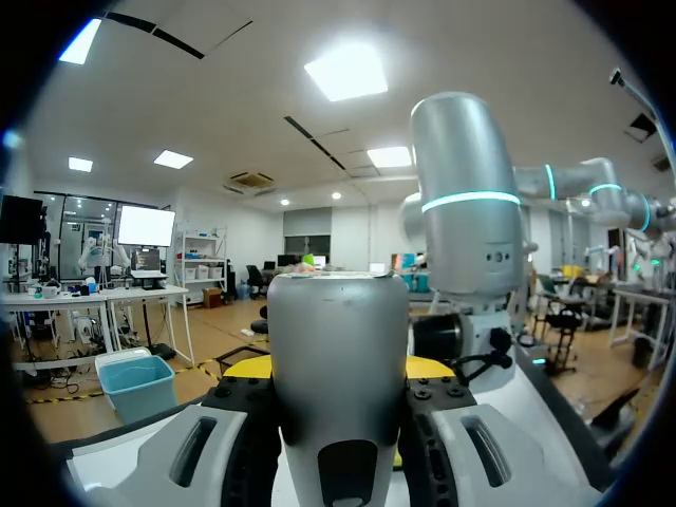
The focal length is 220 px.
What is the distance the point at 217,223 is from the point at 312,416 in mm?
5458

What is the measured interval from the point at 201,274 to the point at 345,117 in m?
4.002

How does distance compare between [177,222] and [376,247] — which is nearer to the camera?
[177,222]

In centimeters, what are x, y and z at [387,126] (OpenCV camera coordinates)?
(52.8, -162.6, 231.0)

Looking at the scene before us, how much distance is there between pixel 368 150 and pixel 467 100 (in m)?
3.189

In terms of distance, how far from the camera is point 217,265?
4.560m

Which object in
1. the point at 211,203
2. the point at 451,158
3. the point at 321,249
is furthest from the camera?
the point at 321,249

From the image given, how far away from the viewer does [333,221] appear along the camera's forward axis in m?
5.456

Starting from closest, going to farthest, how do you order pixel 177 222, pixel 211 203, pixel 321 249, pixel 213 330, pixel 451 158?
pixel 451 158 → pixel 213 330 → pixel 177 222 → pixel 211 203 → pixel 321 249

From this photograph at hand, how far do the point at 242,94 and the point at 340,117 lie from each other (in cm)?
113.0

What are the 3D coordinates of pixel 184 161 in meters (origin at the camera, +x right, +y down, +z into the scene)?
(-2.583, -1.628, 2.690)

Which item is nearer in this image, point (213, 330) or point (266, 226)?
point (213, 330)

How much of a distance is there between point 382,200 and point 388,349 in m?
5.256

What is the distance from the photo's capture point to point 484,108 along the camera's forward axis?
0.455ft

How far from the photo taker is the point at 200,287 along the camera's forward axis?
13.386 feet

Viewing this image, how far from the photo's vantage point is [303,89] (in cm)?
165.4

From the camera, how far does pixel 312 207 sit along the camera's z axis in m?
5.654

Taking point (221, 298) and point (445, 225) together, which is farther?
point (221, 298)

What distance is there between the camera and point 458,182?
0.490 ft

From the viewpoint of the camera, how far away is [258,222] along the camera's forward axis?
5630mm

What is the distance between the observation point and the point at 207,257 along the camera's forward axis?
13.726 feet

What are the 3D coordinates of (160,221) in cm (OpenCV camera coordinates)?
(-177.4, -38.6, 160.5)

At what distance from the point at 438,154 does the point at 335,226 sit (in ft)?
17.505
